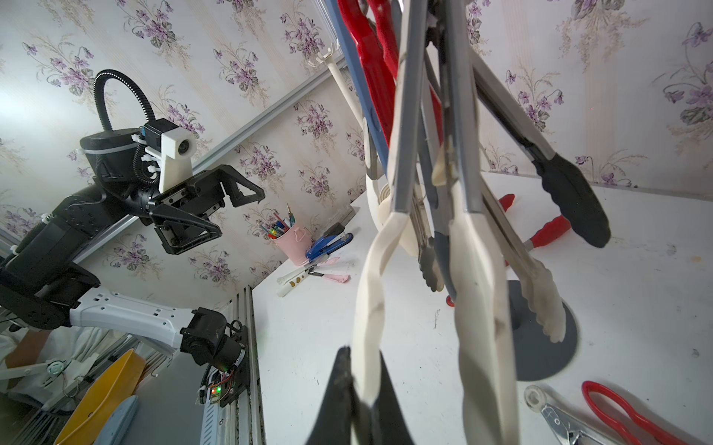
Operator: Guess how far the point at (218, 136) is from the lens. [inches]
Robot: The point at (218, 136) lies at roughly 30.0in from the camera.
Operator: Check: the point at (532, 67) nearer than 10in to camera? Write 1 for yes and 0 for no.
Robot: 0
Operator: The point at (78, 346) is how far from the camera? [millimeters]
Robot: Along the camera's viewing axis, the point at (78, 346) is 1086mm out.
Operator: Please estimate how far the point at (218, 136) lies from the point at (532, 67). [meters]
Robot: The segment joining the point at (218, 136) and the point at (532, 67) has a length of 0.811m.
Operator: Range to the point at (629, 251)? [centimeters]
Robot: The distance from the camera to the point at (629, 251) is 34.4cm.
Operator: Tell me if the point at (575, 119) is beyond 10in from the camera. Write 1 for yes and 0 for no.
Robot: 1
